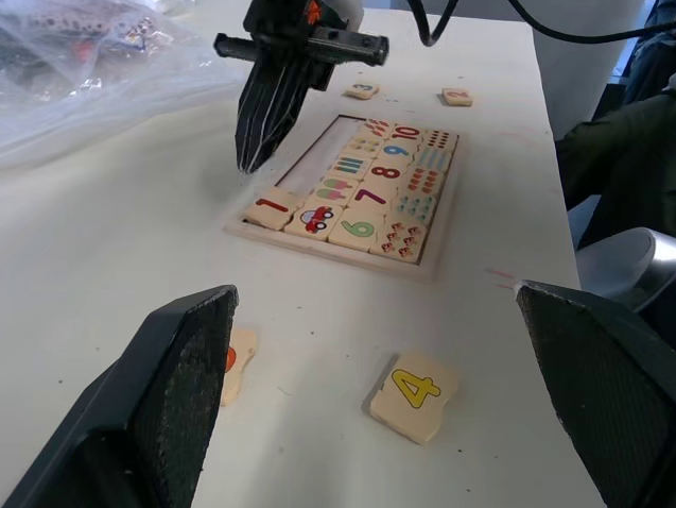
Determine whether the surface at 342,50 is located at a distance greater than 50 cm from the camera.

no

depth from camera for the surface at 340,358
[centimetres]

19.1 cm

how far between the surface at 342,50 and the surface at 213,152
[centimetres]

15.7 cm

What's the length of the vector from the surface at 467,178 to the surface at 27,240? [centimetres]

29.9 cm

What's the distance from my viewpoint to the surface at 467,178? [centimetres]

32.0 cm

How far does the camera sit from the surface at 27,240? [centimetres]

25.0 cm

